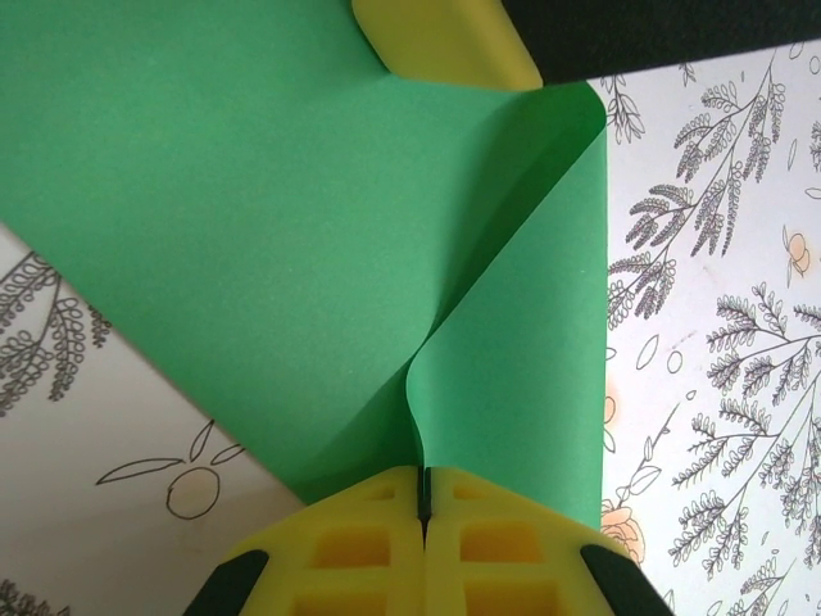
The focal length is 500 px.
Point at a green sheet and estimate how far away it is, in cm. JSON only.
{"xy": [277, 211], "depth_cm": 8.6}
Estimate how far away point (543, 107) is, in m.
0.11
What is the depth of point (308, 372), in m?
0.09
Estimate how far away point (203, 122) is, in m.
0.08
